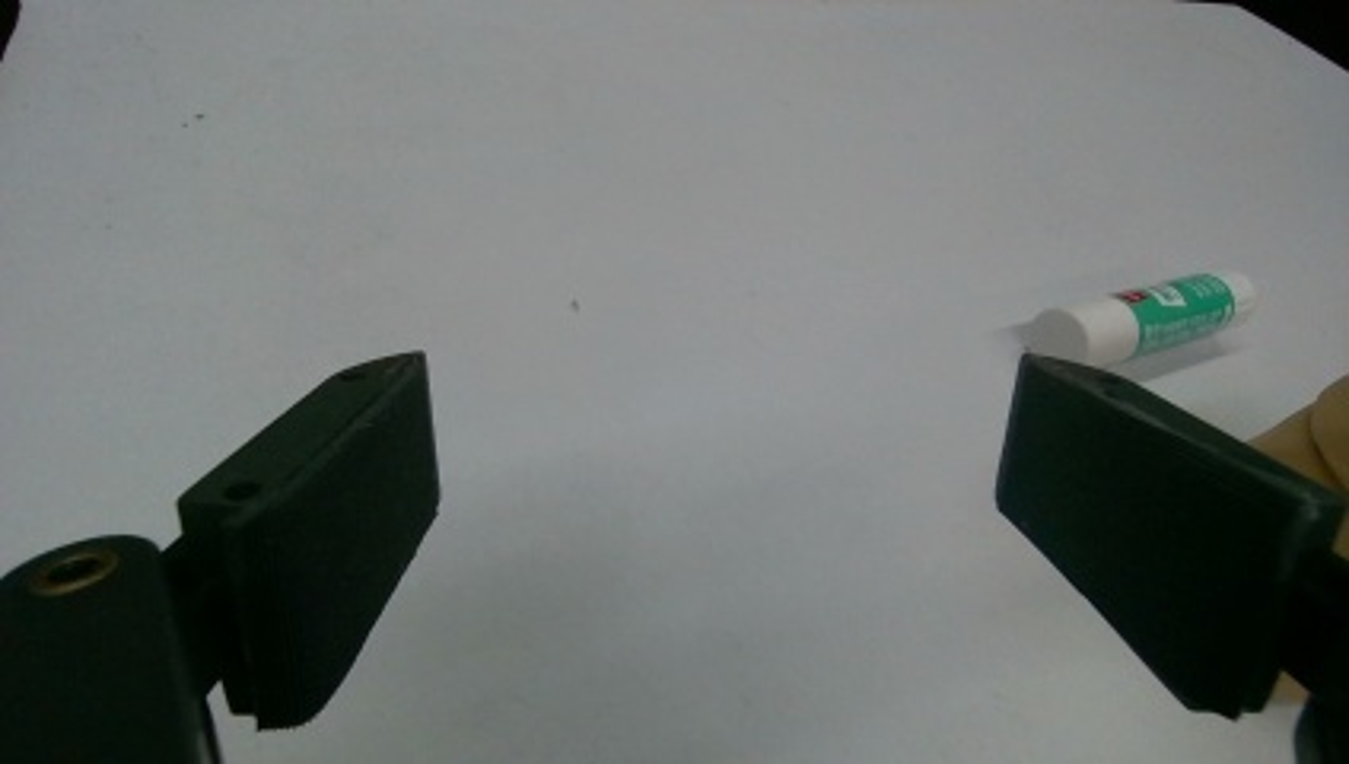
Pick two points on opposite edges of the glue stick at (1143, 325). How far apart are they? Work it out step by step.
Actual size ≈ 2.2 cm
Edges: (1135, 291), (1149, 350)
Size in the image = √((1149 − 1135)² + (350 − 291)²) = 61 px
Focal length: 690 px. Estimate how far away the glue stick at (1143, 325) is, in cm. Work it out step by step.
Distance = focal length × actual size / size in the image = 690 × 2.2 / 61 = 24.9 cm
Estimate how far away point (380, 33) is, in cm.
32.2
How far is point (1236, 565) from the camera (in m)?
0.07
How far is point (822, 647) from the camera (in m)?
0.18
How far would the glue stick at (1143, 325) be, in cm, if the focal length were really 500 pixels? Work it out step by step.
Distance = focal length × actual size / size in the image = 500 × 2.2 / 61 = 18.0 cm
